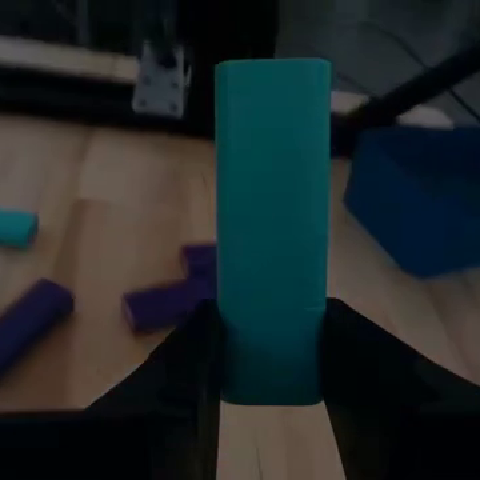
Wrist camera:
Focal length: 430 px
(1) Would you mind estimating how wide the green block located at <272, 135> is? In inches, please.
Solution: about 0.9 inches
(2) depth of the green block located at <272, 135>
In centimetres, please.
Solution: about 8.9 centimetres
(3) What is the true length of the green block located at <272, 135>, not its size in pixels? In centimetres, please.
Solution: about 7.3 centimetres
